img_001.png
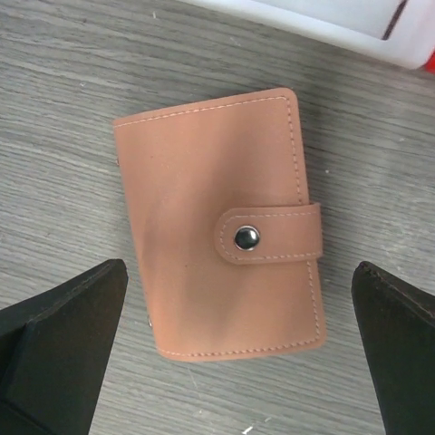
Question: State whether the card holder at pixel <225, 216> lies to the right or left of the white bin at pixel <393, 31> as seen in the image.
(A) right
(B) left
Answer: B

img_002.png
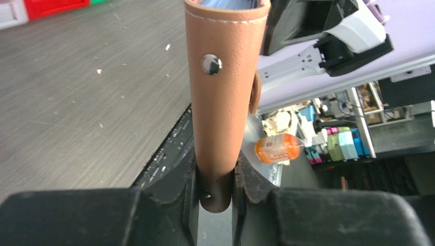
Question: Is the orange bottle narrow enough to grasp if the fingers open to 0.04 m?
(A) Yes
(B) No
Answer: B

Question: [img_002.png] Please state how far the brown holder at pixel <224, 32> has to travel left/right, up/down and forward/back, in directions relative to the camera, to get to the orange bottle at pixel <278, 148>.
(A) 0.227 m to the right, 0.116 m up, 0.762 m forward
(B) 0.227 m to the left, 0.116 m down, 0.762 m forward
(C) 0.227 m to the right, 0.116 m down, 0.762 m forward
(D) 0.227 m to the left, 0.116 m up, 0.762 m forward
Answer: C

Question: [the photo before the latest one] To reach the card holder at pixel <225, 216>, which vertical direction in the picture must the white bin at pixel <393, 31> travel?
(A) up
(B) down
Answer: B

